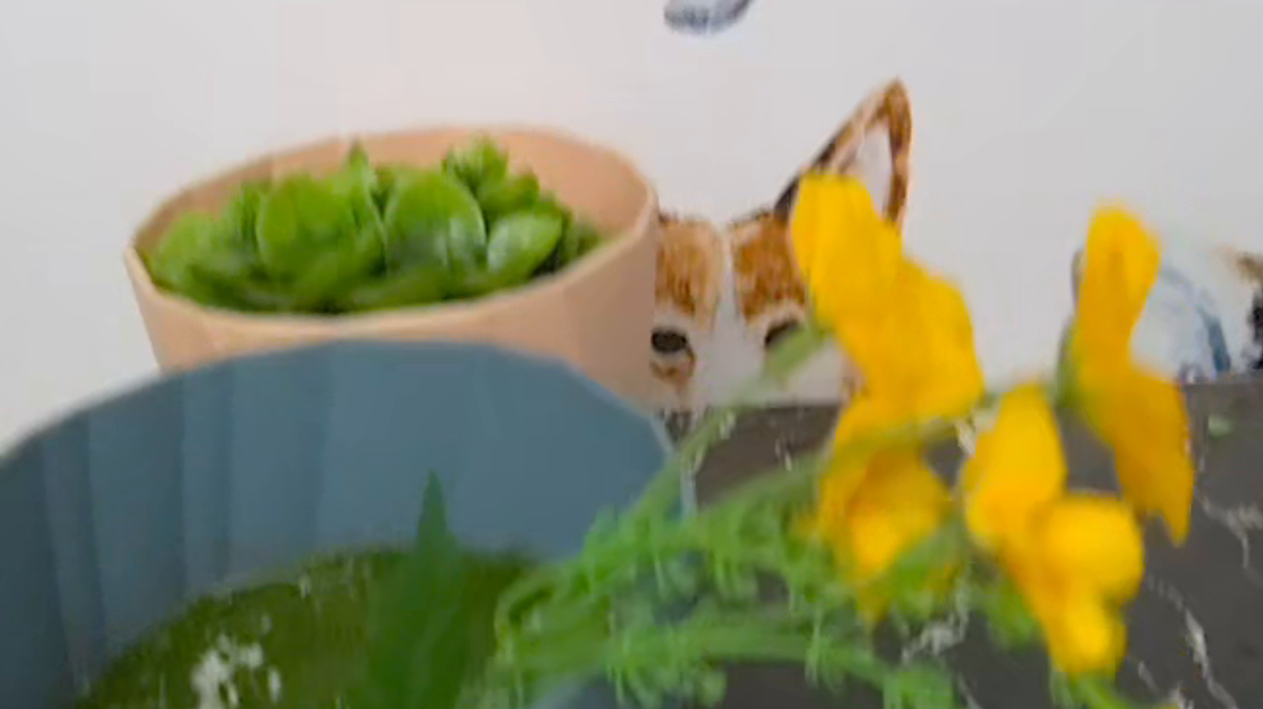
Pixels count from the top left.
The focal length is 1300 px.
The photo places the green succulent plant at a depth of 12 inches.
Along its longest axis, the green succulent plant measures 4 inches.
